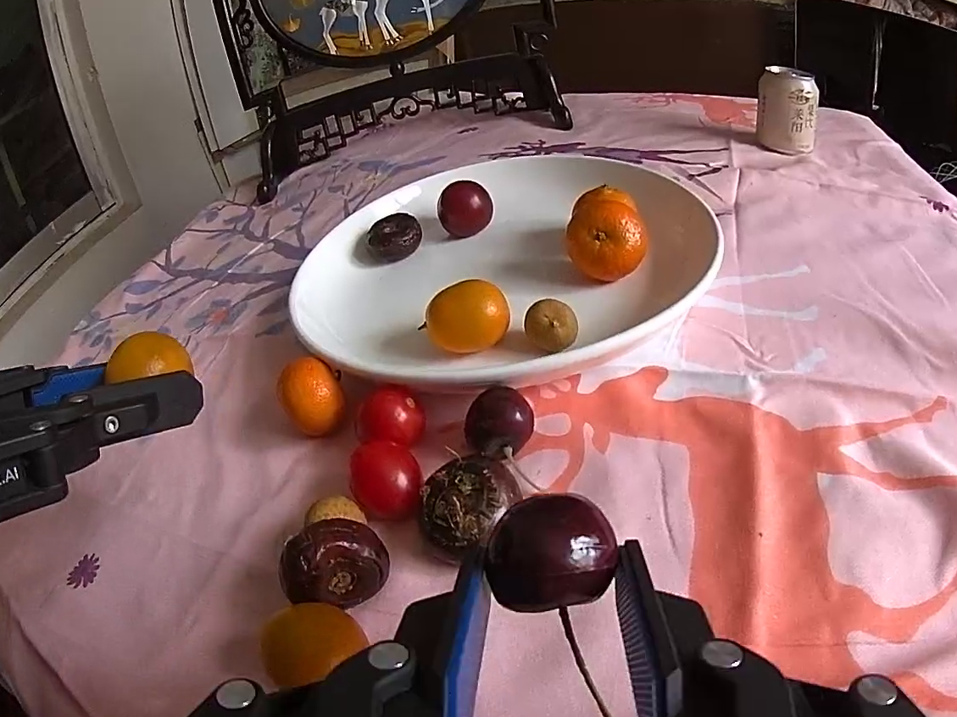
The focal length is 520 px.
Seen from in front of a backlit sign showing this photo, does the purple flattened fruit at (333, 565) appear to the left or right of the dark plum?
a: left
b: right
a
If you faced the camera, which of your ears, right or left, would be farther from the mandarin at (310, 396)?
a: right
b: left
b
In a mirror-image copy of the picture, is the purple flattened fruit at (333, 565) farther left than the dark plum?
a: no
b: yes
a
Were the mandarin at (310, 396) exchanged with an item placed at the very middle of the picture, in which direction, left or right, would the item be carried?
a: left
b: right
a
